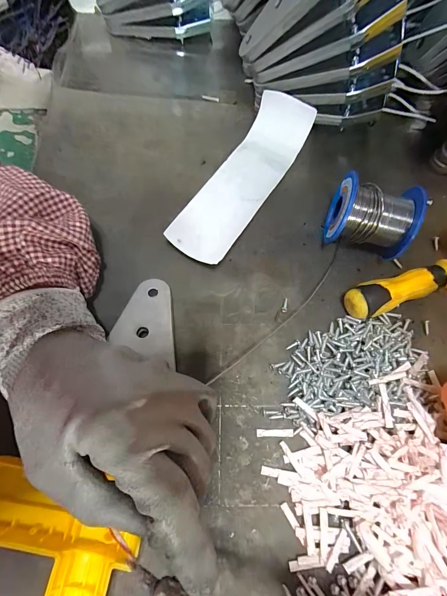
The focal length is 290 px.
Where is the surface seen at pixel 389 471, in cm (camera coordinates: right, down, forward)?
(11.8, 12.4, 20.5)

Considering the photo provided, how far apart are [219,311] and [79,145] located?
23.4cm

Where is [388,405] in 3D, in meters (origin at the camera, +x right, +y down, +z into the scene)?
(0.127, 0.083, 0.222)

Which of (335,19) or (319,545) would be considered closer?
(319,545)

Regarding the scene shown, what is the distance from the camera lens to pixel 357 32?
0.25 meters

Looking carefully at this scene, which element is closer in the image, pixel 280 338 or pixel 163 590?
pixel 163 590

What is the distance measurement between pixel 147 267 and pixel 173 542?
209 millimetres

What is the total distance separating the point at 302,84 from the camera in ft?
0.99

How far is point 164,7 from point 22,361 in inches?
16.35

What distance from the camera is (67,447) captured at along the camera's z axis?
12.8cm

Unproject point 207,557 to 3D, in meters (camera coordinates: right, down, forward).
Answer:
(-0.007, 0.108, 0.119)

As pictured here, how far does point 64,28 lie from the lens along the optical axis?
42.2 centimetres

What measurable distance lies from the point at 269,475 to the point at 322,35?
0.37m

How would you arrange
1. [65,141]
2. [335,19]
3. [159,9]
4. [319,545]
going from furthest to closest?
[159,9] → [65,141] → [335,19] → [319,545]

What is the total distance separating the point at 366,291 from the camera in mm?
249

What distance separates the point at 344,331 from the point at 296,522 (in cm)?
15.1

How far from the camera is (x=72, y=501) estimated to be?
13.5 centimetres

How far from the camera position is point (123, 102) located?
0.33 metres

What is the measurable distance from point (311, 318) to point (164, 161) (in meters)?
0.23

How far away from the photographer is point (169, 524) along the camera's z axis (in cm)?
11.4

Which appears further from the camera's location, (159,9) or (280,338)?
(159,9)

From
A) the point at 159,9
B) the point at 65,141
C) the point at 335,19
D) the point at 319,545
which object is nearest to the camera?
the point at 319,545

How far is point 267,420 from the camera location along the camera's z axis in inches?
8.91
